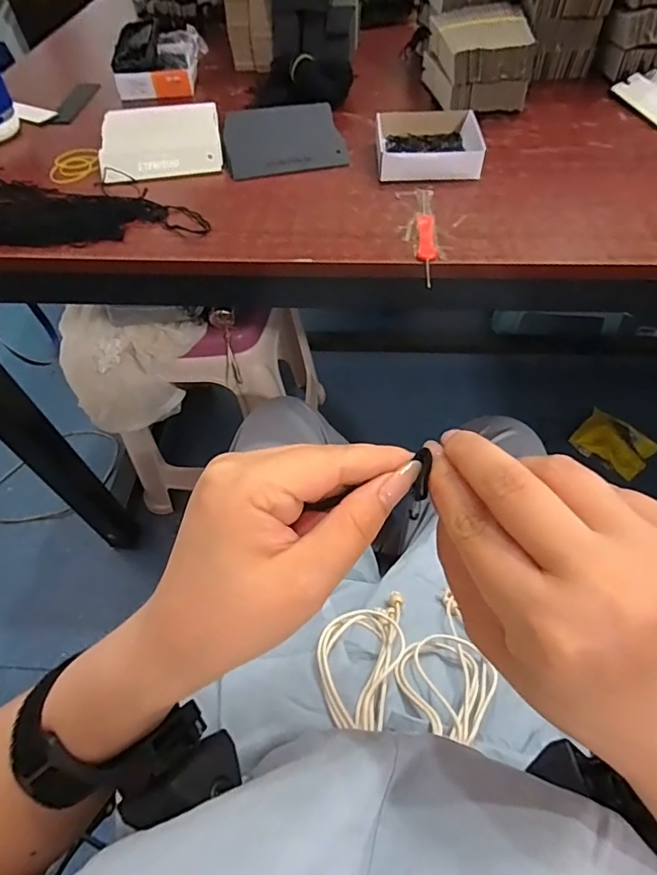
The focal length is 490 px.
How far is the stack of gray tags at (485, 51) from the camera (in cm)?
60.4
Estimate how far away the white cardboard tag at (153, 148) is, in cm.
55.9
